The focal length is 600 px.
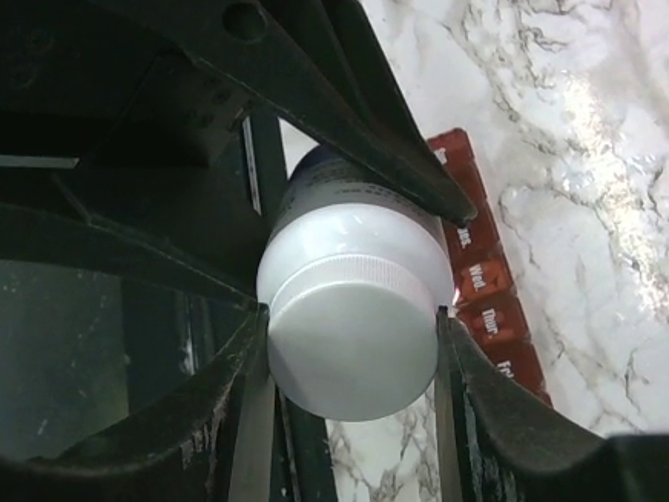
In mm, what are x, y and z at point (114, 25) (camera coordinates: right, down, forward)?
(-50, -52, 142)

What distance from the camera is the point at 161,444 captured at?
7.9 cm

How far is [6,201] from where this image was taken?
0.145 meters

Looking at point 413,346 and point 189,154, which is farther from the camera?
point 189,154

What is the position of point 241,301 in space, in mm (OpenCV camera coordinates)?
(-26, 14, 175)

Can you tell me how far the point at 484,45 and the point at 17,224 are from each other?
0.353 meters

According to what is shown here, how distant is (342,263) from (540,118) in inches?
11.85

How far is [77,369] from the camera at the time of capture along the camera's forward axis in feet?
1.644

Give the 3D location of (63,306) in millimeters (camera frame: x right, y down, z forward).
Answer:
(-227, 47, 525)

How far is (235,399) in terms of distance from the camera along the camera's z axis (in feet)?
0.327

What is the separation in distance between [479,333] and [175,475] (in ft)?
0.980

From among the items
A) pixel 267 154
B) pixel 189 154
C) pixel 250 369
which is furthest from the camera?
pixel 267 154

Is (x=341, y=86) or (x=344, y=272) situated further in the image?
(x=341, y=86)

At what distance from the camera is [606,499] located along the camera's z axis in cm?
3.8

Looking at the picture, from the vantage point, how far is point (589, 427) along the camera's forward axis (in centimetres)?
33.1

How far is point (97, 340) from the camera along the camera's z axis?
1.640ft

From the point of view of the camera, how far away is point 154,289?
0.487 meters

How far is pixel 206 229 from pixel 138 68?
50 millimetres

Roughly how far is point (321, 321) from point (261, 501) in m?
0.039

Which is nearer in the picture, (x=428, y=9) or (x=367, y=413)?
(x=367, y=413)

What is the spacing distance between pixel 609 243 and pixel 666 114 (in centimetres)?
8.8

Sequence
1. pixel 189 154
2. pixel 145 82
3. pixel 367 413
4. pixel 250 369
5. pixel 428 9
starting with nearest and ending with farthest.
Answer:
1. pixel 250 369
2. pixel 367 413
3. pixel 145 82
4. pixel 189 154
5. pixel 428 9

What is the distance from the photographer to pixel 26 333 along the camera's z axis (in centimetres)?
53.6
